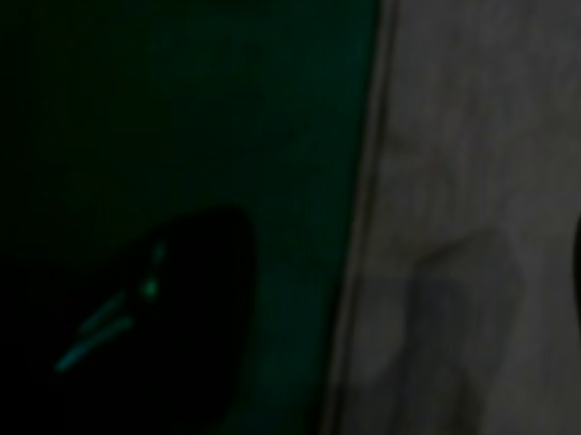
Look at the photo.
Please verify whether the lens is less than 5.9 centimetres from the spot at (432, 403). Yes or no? No.
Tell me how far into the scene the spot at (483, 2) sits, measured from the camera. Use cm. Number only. 13
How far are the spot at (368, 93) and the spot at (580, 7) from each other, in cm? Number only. 7
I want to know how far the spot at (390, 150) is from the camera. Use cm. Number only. 13
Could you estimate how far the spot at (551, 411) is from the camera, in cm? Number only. 13
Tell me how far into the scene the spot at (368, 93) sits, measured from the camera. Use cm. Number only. 13
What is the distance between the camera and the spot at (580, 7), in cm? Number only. 13
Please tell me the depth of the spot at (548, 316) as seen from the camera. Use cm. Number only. 13
